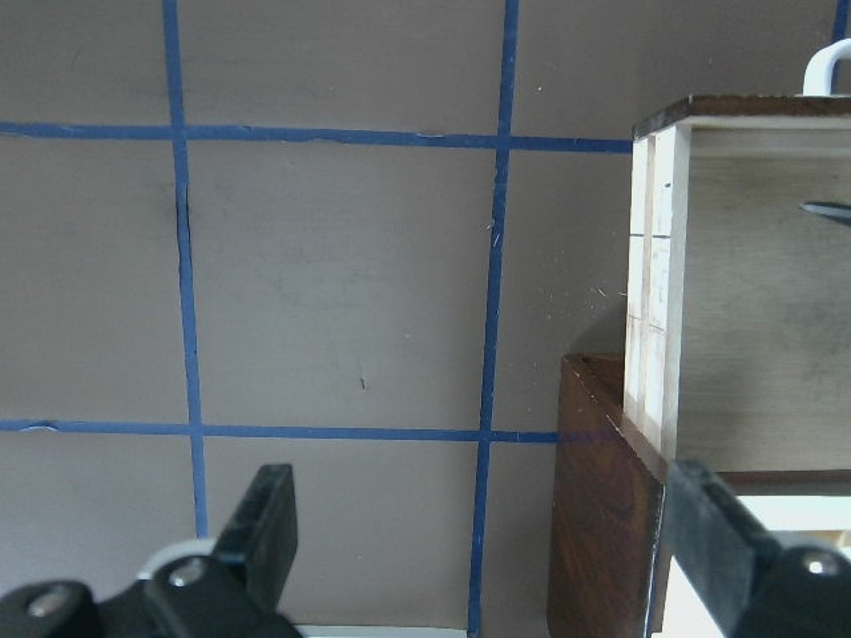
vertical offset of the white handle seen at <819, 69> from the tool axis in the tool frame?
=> 5.1 in up
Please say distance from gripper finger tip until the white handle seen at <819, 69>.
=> 11.7 in
